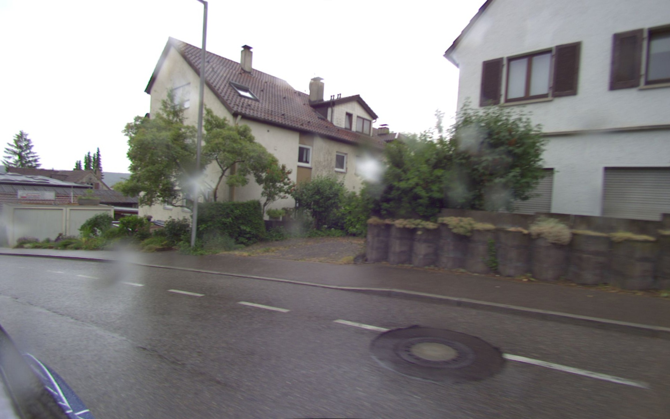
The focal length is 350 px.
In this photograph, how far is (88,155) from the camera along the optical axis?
2691 inches

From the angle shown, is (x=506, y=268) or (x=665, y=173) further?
(x=665, y=173)

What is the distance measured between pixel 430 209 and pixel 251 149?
791 centimetres

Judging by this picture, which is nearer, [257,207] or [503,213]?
[503,213]

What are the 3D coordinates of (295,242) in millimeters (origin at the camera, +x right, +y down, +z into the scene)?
(-1331, 1280, 13561)

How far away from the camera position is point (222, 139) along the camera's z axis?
13.2 m

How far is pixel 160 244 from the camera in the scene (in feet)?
42.8

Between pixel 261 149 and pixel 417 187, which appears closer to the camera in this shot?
pixel 417 187

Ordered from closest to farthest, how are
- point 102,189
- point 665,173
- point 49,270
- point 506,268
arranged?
point 506,268
point 665,173
point 49,270
point 102,189

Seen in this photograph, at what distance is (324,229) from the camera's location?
608 inches

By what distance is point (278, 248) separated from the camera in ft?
38.4

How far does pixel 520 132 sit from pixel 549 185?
3132 millimetres

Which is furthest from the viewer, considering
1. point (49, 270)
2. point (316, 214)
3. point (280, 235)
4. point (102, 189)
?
point (102, 189)

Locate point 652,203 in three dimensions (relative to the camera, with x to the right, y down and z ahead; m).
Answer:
(7.24, -0.12, 7.81)

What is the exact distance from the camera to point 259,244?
42.2ft

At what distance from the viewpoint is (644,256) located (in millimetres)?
5251

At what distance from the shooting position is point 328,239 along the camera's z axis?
553 inches

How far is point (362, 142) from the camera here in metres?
22.1

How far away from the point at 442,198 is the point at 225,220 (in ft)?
23.8

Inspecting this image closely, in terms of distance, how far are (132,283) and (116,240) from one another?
240 cm

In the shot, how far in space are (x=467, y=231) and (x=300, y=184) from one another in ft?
34.7

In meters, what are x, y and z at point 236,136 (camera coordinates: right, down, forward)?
(-3.56, -2.66, 13.31)

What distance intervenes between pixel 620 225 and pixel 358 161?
1695cm
